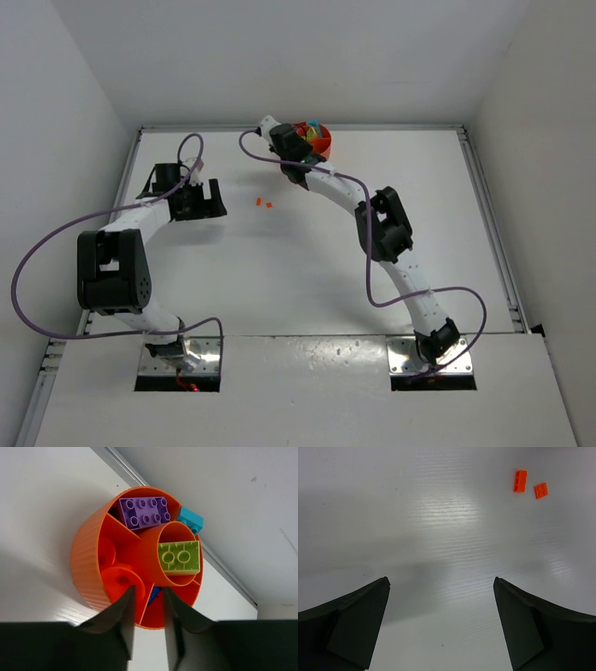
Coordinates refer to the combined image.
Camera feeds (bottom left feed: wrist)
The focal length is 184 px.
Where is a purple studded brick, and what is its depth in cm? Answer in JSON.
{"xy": [144, 512], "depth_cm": 18.8}
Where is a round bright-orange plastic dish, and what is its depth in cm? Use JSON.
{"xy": [83, 563], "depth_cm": 16.4}
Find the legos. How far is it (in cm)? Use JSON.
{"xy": [179, 557], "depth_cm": 18.9}
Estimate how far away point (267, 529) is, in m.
0.36
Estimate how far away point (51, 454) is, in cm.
21.8
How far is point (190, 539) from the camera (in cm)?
19.6
